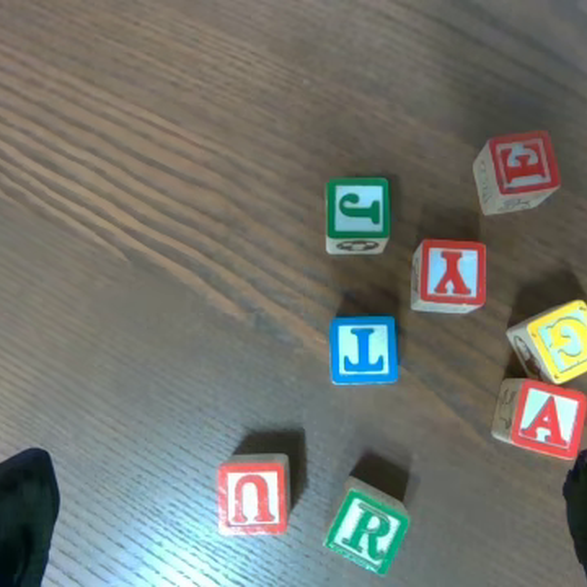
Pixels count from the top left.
**Check whether the red-lettered cube at [255, 473] lies right of the TCP. Yes or no?**
no

**How far forward, along the gripper's axis, is the yellow-topped cube at [558, 341] from the tips of the jaws?**
0.135 meters

**what's the side-to-side gap from the fingers to the yellow-topped cube at [558, 341]**
right: 0.114 meters

**Advance the TCP 0.05 meters along its approach direction: would it remain short of the red-lettered cube at [255, 473]? Yes or no?**
yes

